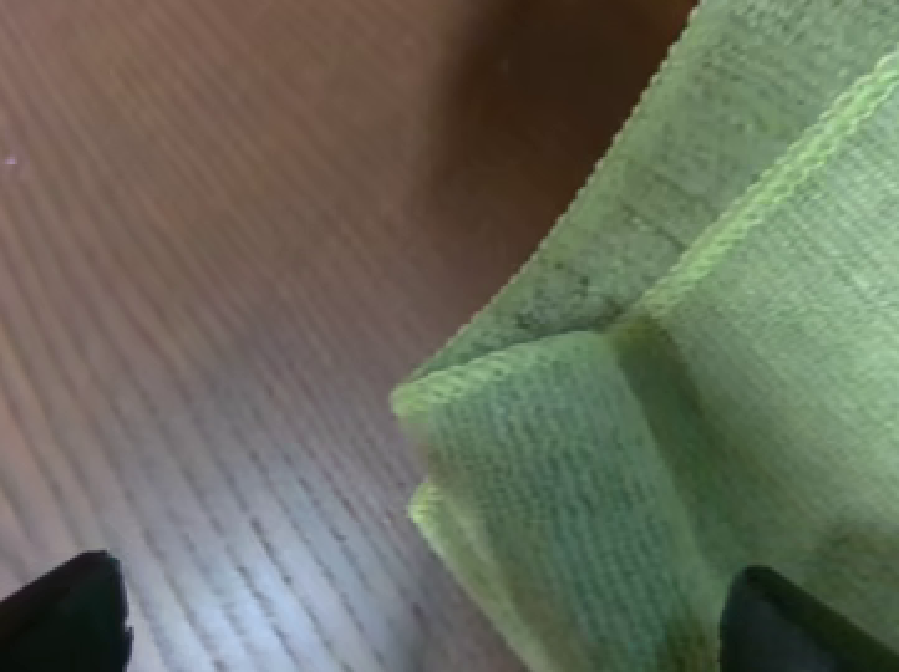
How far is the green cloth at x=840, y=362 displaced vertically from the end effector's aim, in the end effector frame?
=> 0.9 inches up
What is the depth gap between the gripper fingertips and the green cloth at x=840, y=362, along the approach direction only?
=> ~1.0 inches
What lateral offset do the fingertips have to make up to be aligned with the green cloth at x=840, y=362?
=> 2.2 inches right
